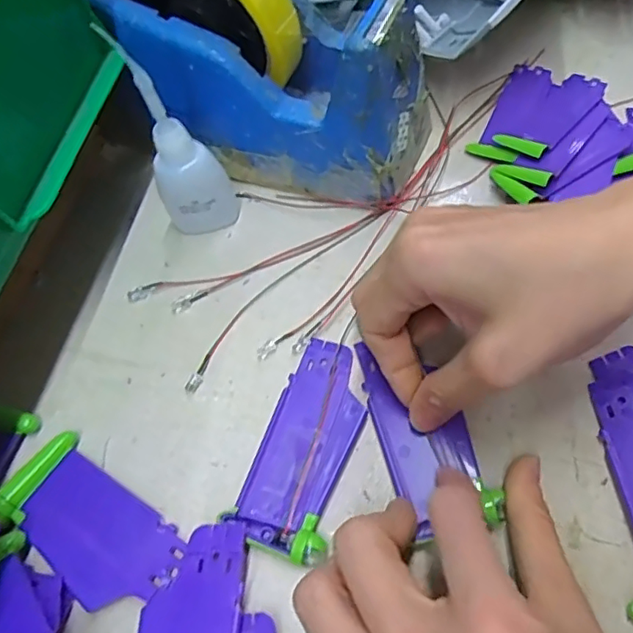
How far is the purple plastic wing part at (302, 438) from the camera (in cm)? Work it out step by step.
Edges: (349, 348), (252, 544)
Actual size ≈ 9.2 cm
Size in pixels = √((349 − 252)² + (544 − 348)²) = 219 px
Focal length ≈ 580 px
Distance from the camera = focal length × actual size ÷ size in pixels = 580 × 9.2 ÷ 219 = 24.4 cm
